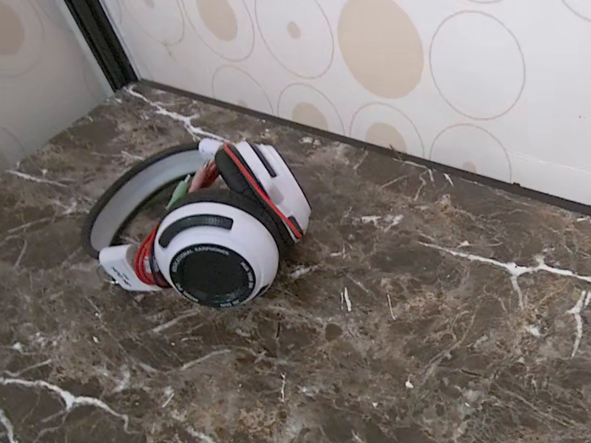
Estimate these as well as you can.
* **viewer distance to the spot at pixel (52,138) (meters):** 0.764
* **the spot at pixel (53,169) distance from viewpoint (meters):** 0.716
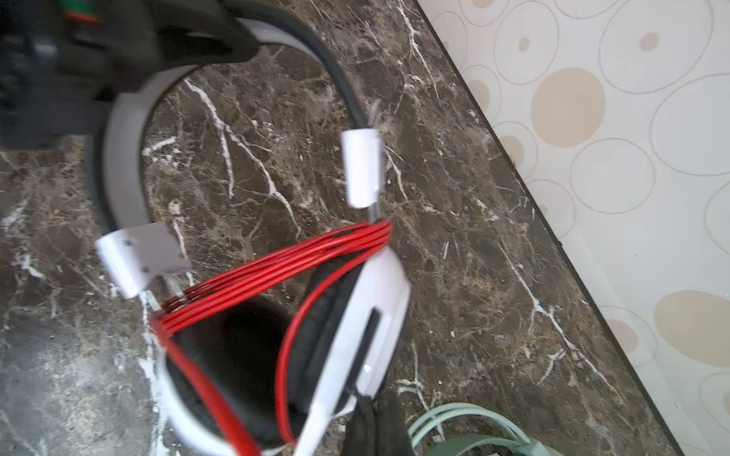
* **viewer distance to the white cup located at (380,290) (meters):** 0.152
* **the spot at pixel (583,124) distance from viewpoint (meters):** 0.433
